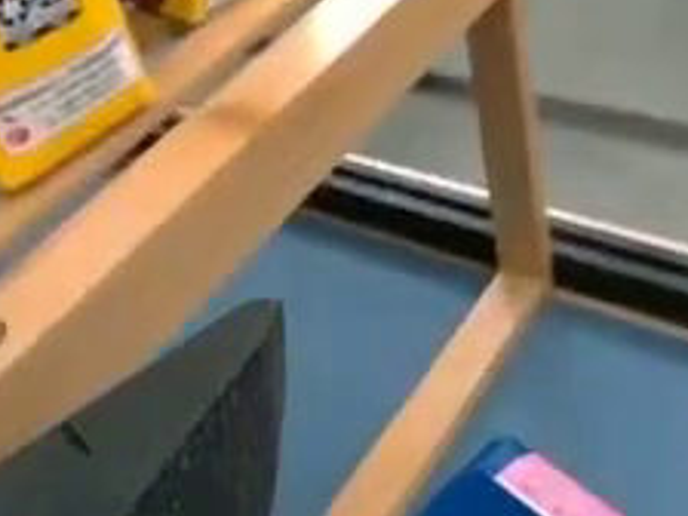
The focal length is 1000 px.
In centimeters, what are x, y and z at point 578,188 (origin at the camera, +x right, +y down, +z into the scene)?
(40.0, -11.8, 165.4)

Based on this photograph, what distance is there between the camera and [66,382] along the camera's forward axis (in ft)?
0.646

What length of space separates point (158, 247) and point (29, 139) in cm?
3.4

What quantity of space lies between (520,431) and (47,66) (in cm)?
21.9

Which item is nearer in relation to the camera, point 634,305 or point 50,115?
point 50,115

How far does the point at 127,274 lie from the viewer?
202 mm

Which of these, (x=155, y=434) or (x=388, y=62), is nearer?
(x=155, y=434)

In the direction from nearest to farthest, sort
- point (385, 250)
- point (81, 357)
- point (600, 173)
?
point (81, 357), point (385, 250), point (600, 173)

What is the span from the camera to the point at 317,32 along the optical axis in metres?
0.241

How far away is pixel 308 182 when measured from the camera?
23.7 cm

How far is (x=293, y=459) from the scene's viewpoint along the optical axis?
366mm

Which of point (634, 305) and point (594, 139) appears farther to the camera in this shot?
point (594, 139)

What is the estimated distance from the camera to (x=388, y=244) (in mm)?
433

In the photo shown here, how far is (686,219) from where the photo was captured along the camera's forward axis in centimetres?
155.0

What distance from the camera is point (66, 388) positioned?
0.647 feet

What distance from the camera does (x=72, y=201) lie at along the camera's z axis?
219mm

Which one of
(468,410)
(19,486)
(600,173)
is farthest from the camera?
(600,173)

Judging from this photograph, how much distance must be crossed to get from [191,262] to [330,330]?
0.195 meters

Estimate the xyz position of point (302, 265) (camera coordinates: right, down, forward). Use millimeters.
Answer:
(-16, 3, 434)

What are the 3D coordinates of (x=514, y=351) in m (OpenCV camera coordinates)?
(0.066, 0.035, 0.378)

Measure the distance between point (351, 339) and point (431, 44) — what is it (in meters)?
0.165

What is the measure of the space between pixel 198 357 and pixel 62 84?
130 mm

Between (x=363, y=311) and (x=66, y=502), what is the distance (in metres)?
0.345
